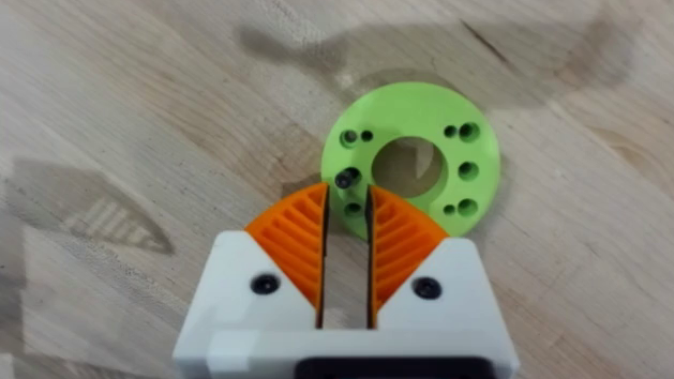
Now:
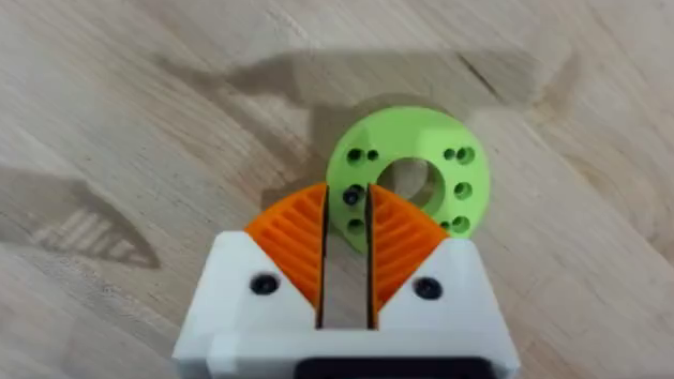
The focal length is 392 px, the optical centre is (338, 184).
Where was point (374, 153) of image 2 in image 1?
[368, 134]
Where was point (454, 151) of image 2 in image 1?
[456, 128]
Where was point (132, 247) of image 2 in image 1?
[148, 234]
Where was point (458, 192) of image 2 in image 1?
[463, 172]
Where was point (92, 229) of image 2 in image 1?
[112, 217]
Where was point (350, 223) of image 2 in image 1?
[348, 207]
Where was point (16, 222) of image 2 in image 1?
[48, 210]
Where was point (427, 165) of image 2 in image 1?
[431, 145]
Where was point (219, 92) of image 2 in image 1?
[214, 80]
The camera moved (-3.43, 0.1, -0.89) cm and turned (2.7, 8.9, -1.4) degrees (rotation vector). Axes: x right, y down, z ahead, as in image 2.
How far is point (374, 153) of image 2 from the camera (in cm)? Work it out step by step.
Match in image 1: (368, 134)
Lens distortion: small
Without the rotation = (368, 134) rotated by (-2.7, -8.9, 1.4) degrees = (308, 153)
Disparity in x = 308 - 374 = -66 px
Pixels from centre = 308 - 338 = -30 px
Depth = (focal length * move right - pixels from centre * move ahead) / disparity = (392 * (-3.43) - (-30) * (-0.89)) / (-66) = (-1344.56 - 26.7) / (-66) = -1371.26 / (-66) = 20.8 cm
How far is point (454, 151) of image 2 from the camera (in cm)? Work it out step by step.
Match in image 1: (456, 128)
Lens distortion: small
Without the rotation = (456, 128) rotated by (-2.7, -8.9, 1.4) degrees = (393, 150)
Disparity in x = 393 - 454 = -61 px
Pixels from centre = 393 - 338 = 55 px
Depth = (focal length * move right - pixels from centre * move ahead) / disparity = (392 * (-3.43) - 55 * (-0.89)) / (-61) = (-1344.56 - (-48.95)) / (-61) = -1295.61 / (-61) = 21.2 cm
